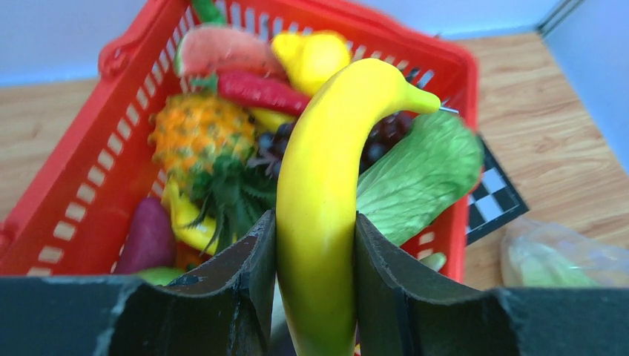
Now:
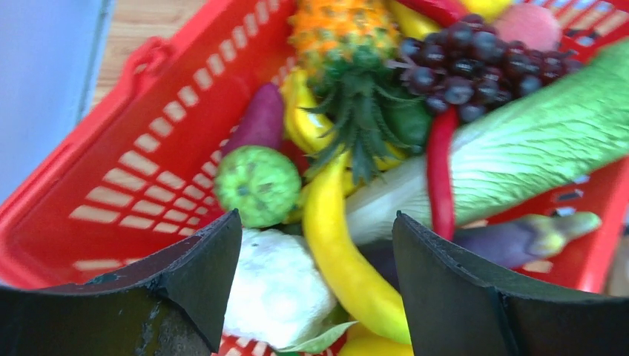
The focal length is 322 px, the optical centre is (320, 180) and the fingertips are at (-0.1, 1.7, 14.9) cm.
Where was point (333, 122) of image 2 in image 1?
[215, 227]
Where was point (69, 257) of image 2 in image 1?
out of view
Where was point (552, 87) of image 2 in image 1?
[387, 158]
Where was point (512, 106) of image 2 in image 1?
[362, 179]
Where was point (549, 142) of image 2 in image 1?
[394, 207]
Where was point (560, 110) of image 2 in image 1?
[394, 180]
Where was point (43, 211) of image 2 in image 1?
out of view
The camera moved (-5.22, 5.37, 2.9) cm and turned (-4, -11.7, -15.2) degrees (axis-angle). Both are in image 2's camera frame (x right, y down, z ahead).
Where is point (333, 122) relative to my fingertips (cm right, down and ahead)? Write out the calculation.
In image 1: (215, 227)
Lens distortion: small
With the camera's turn undone = (215, 227) rotated by (4, 11.7, 15.2) degrees = (279, 184)
Shift in y = 184 - 122 = 62 px
Pixels from centre = 184 - 180 = 4 px
Depth = (focal length * move down - pixels from centre * move ahead) / shift = (322 * 5.37 - 4 * 2.9) / 62 = (1729.14 - 11.6) / 62 = 1717.54 / 62 = 27.7 cm
Right of the camera = (x - centre x) * depth / focal length = (333 - 320) * 27.7 / 322 = 1.1 cm
Down from the camera = (y - centre y) * depth / focal length = (122 - 180) * 27.7 / 322 = -5.0 cm
From the fingertips = (right, down, depth) - fingertips = (1.1, -5.0, 27.7) - (-0.1, 1.7, 14.9) = (1.2, -6.7, 12.8) cm
Is that point where the fingertips would close? no
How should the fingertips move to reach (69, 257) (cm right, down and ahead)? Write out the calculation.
In image 1: out of view, so can't triangulate
Depth by eye ≈ 19.9 cm
Right of the camera ≈ -15.8 cm
Down from the camera ≈ 4.8 cm
From the fingertips = (right, down, depth) - fingertips = (-15.8, 4.8, 19.9) - (-0.1, 1.7, 14.9) = (-15.7, 3.1, 5.0) cm
Is that point where the fingertips would close? no
